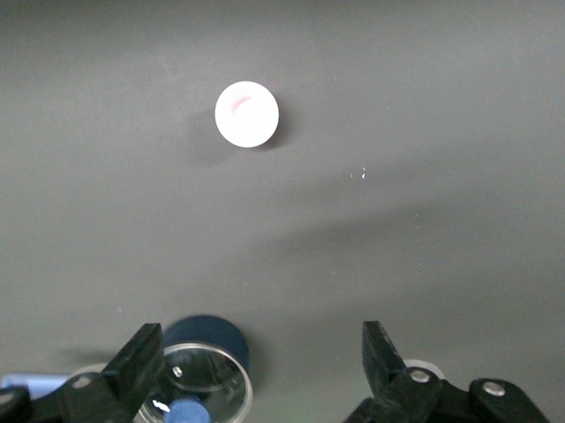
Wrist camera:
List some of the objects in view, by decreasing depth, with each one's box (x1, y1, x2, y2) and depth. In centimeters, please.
1. clear glass jar: [135, 342, 252, 423], 53.3 cm
2. white round cap: [215, 81, 279, 148], 49.0 cm
3. light blue object: [0, 374, 69, 399], 47.1 cm

